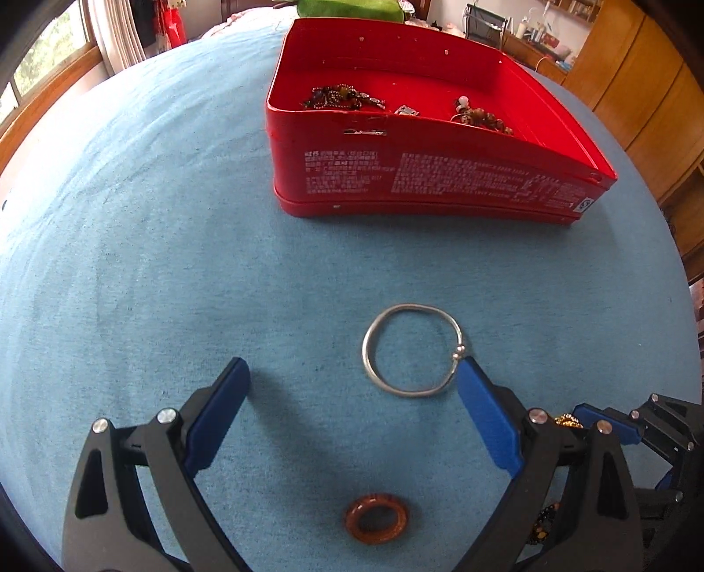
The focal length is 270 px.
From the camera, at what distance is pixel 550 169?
0.117 metres

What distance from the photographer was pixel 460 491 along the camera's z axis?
101 mm

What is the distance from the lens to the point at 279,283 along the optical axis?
13.2 cm

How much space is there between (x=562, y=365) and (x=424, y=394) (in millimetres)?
101

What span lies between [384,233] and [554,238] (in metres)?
0.144

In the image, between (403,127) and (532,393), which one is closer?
(403,127)

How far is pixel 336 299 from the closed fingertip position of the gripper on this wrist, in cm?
3.1

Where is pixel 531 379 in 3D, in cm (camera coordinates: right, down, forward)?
(10.4, 5.2, 12.6)

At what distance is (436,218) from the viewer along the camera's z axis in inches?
6.23

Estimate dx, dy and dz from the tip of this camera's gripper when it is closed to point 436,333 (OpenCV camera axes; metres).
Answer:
(0.043, -0.013, 0.000)

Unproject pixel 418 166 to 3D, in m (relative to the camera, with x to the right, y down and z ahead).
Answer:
(0.032, -0.060, 0.120)

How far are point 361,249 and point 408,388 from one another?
2.99 inches

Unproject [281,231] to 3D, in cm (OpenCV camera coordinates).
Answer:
(-3.9, -3.2, 14.4)

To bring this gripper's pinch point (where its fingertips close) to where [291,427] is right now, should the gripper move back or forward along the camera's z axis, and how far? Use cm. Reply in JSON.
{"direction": "back", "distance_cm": 2.3}

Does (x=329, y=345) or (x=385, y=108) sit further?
(x=385, y=108)

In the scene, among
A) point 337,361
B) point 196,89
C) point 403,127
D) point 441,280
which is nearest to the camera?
point 403,127

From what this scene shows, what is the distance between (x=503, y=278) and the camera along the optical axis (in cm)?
14.8

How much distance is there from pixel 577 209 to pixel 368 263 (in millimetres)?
181

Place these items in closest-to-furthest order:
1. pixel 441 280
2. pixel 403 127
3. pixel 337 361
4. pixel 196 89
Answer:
pixel 403 127 → pixel 337 361 → pixel 441 280 → pixel 196 89

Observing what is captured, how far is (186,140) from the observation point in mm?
169

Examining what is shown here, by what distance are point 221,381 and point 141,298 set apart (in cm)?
8.2

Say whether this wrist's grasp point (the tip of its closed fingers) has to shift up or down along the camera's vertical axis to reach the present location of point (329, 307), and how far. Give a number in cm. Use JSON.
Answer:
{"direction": "up", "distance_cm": 2.6}

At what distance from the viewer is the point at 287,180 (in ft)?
0.402

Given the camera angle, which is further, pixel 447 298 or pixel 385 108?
pixel 385 108

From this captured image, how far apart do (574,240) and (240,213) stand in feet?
0.851

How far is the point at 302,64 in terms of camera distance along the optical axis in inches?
8.45

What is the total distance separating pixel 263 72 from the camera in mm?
221
